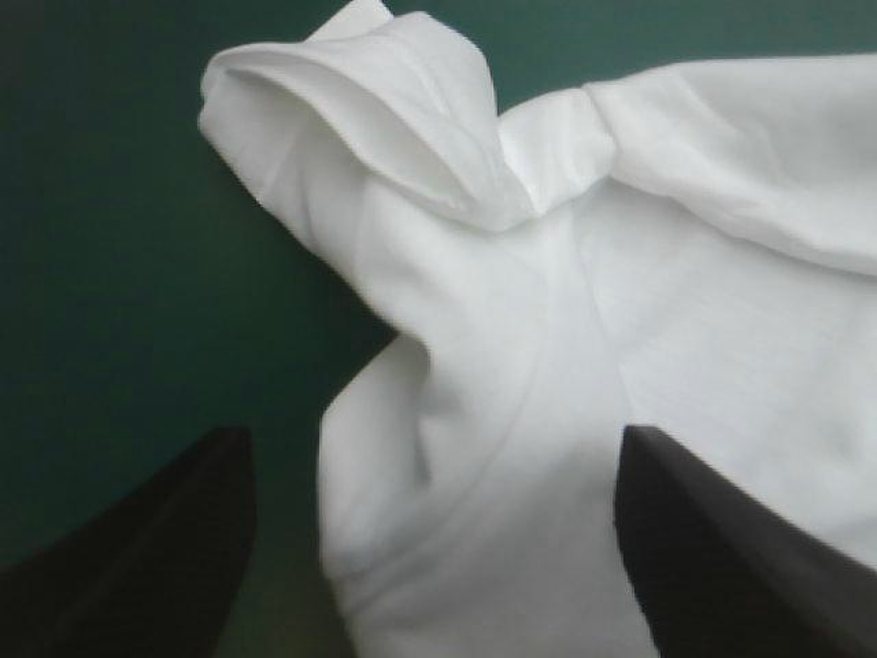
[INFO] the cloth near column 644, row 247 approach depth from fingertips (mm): 72
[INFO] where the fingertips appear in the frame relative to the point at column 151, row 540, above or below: above
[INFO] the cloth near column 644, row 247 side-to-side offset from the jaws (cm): right: 5.5
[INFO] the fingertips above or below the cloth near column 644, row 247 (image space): below
